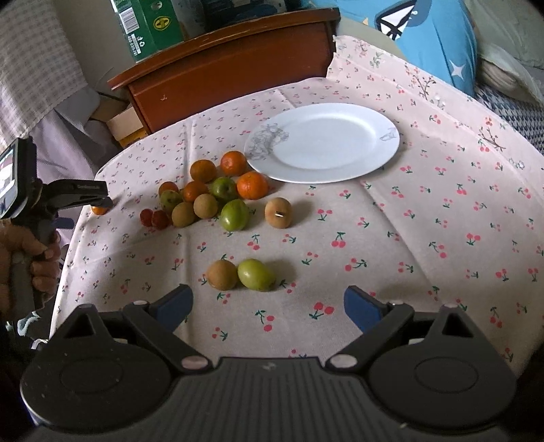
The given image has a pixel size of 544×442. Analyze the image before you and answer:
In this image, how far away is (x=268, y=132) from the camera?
0.358 meters

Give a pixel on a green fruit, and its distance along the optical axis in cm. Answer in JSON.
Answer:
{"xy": [255, 274], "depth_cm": 19.4}

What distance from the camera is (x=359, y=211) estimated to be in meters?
0.231

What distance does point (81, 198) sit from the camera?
9.97 inches

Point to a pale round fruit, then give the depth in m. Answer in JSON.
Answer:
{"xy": [278, 213], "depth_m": 0.229}

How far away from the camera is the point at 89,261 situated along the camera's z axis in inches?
11.32

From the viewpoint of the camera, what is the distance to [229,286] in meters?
0.202

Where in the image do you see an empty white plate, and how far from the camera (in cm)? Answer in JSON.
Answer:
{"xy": [323, 143], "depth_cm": 31.7}

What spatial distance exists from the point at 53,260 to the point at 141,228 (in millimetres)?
127

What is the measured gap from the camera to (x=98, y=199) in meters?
0.285

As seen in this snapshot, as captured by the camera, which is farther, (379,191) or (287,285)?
(379,191)

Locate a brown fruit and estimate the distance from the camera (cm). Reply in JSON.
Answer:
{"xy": [223, 274], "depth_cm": 20.0}

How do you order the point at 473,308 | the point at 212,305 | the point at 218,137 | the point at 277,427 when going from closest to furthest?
1. the point at 277,427
2. the point at 473,308
3. the point at 212,305
4. the point at 218,137

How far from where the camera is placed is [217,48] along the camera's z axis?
0.403 meters

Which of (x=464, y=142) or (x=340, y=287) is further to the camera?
(x=464, y=142)

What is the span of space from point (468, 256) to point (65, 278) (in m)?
0.480

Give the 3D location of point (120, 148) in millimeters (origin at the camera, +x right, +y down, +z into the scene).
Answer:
(-446, -241, 643)

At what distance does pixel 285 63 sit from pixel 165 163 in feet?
1.070

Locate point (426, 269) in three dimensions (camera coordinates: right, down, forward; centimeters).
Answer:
(12.7, 3.3, 17.4)

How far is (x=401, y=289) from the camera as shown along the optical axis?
0.559 feet

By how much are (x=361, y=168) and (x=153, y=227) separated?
257 mm
